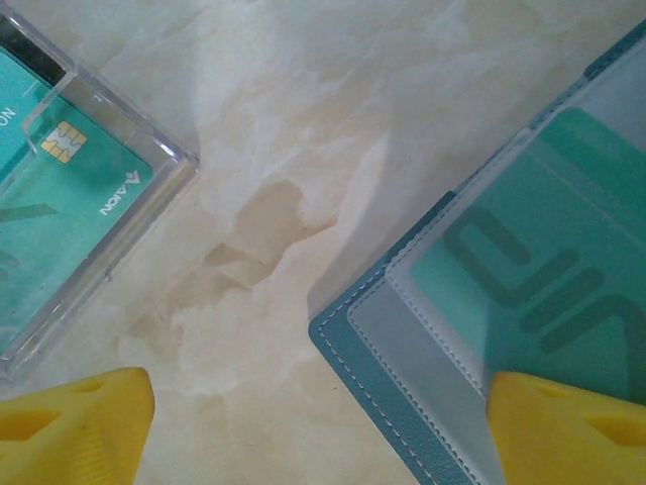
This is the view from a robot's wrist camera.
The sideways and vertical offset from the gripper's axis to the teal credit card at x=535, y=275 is 5 cm right and 2 cm up.
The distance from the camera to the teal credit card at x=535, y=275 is 9 cm.
